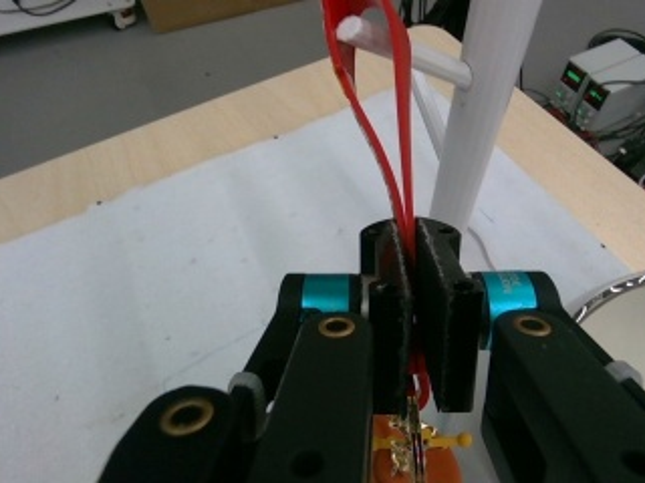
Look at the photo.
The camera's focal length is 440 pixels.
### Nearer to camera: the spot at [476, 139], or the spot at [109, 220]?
The spot at [476, 139]

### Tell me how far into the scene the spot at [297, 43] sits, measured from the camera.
146.2 cm

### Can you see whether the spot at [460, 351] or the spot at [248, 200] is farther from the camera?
The spot at [248, 200]

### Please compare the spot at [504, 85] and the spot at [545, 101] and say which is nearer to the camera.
The spot at [504, 85]

